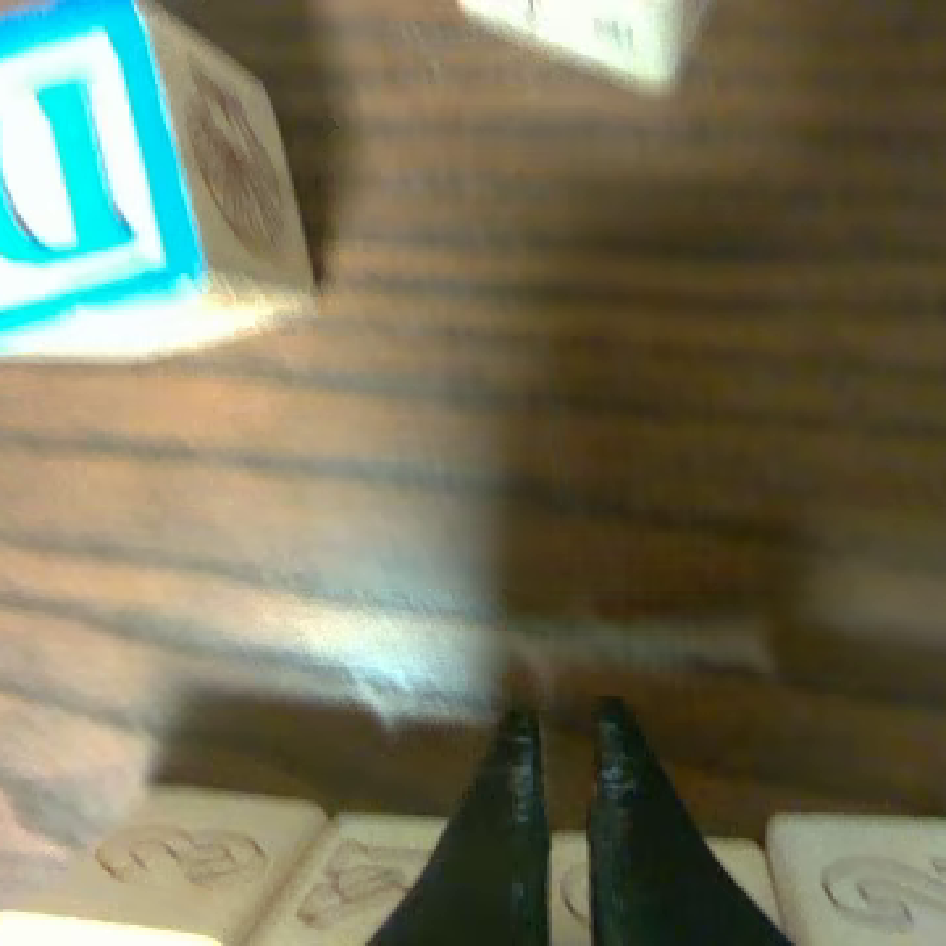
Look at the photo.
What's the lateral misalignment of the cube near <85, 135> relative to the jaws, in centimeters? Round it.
5 left
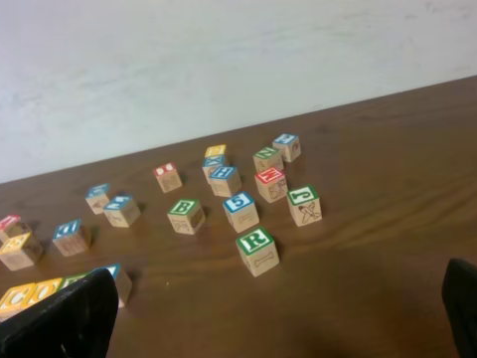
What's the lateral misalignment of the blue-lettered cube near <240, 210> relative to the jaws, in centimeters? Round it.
4 left
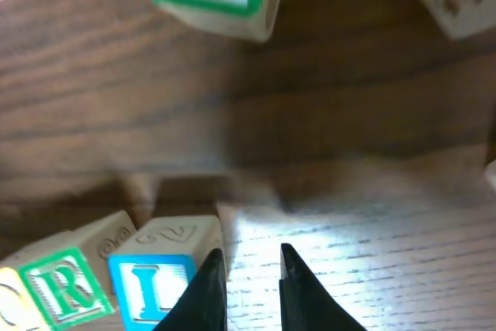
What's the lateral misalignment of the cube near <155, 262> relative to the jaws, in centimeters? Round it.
3 left
